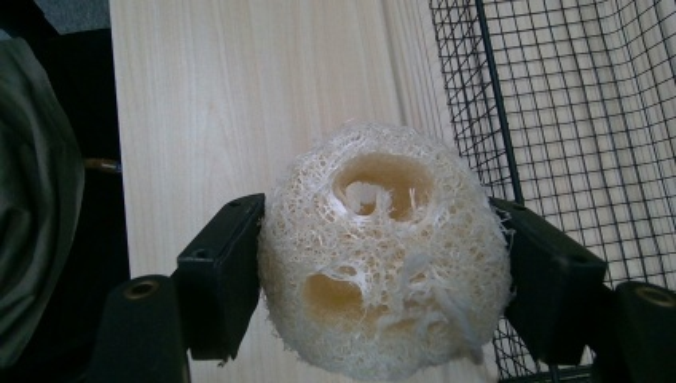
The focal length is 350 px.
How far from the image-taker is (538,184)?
254 millimetres

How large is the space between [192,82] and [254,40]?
5.7cm

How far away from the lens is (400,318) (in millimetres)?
73

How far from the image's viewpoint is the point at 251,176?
252 mm

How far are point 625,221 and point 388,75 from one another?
20.4 centimetres

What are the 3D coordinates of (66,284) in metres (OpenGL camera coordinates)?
(-0.252, -0.087, -0.320)

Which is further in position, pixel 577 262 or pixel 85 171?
pixel 85 171

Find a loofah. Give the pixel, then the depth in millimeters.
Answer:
[383, 257], 74 millimeters

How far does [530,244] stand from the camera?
0.07 metres

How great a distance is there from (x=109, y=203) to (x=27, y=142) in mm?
85

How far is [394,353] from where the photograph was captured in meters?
0.07

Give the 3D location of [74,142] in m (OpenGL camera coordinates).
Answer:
(-0.264, 0.048, -0.345)

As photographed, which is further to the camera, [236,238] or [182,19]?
[182,19]

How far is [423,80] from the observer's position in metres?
0.26

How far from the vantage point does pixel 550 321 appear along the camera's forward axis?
2.72 inches

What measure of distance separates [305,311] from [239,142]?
20.0cm

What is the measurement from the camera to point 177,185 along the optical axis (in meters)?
0.25

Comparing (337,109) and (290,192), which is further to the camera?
(337,109)

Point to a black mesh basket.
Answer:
[560,120]
